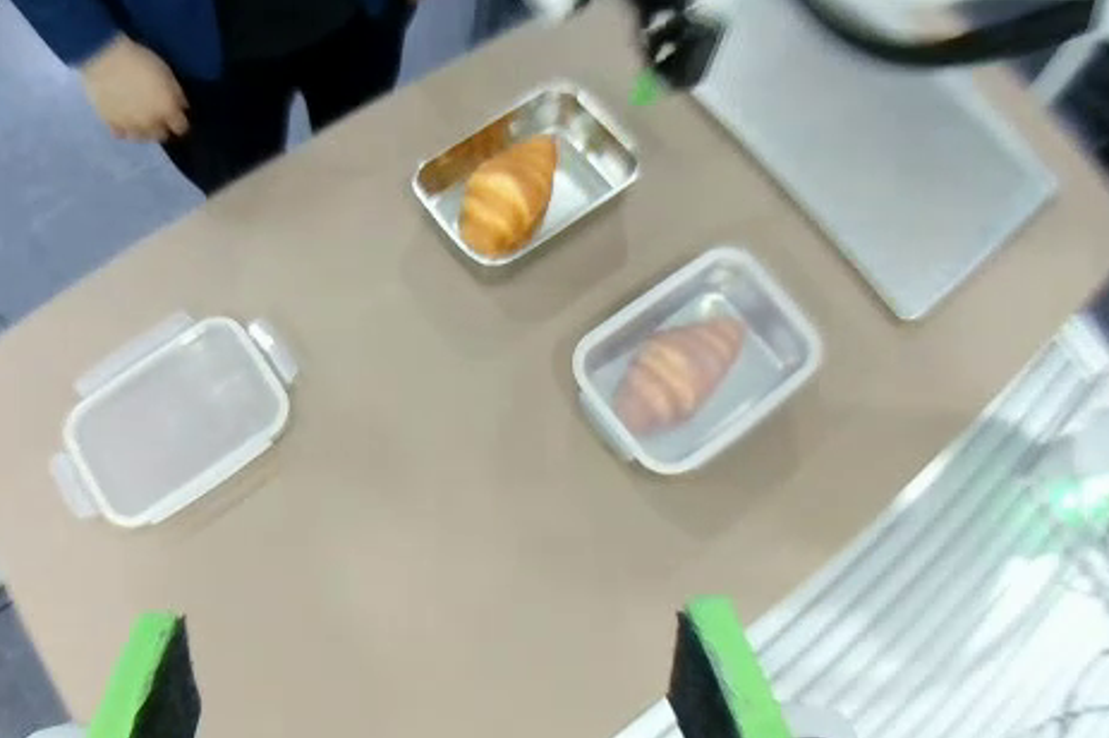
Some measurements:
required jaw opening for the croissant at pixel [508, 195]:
7.4 cm.
